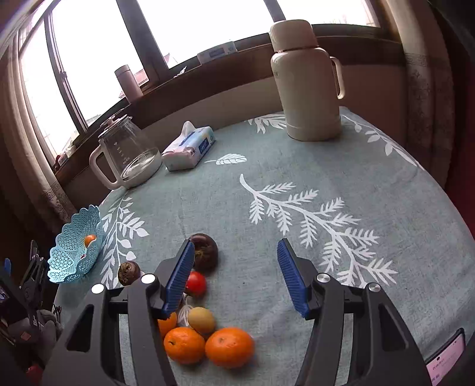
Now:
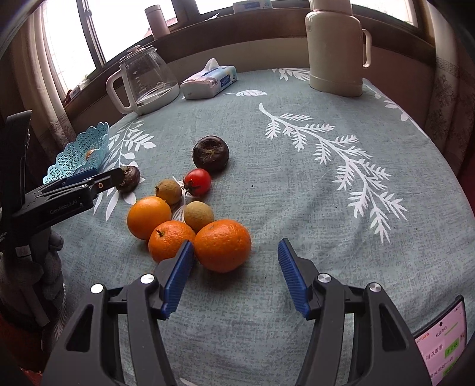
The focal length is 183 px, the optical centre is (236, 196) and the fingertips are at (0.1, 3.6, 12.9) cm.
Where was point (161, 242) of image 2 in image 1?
[175, 349]
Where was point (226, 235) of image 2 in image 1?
[233, 345]
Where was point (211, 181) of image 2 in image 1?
[206, 280]
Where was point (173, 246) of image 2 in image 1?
[186, 352]
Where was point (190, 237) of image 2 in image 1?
[199, 343]
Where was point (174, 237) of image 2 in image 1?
[184, 345]
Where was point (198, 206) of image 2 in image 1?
[200, 314]
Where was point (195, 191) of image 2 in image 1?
[194, 294]
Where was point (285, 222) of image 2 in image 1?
[277, 317]
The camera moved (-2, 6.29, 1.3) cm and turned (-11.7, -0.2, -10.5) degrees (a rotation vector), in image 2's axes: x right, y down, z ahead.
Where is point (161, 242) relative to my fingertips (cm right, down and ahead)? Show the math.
Match in image 1: (175, 349)
Lens distortion: too large to triangulate
Depth ≈ 12.1 cm
Right of the camera ≈ -5.3 cm
Down from the camera ≈ 3.3 cm
Offset = (right, down, depth) - fingertips = (-5.3, 3.3, 12.1) - (0.1, 3.6, 12.9) = (-5.4, -0.3, -0.8) cm
Would the fingertips close on that exact spot? no
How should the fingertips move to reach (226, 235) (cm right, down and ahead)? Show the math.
Match in image 1: (233, 345)
Lens distortion: too large to triangulate
Depth ≈ 11.3 cm
Right of the camera = (x - centre x) × depth / focal length = (226 - 236) × 11.3 / 183 = -0.6 cm
Down from the camera = (y - centre y) × depth / focal length = (235 - 196) × 11.3 / 183 = 2.4 cm
Offset = (right, down, depth) - fingertips = (-0.6, 2.4, 11.3) - (0.1, 3.6, 12.9) = (-0.7, -1.2, -1.6) cm
Would the fingertips close on that exact spot? maybe
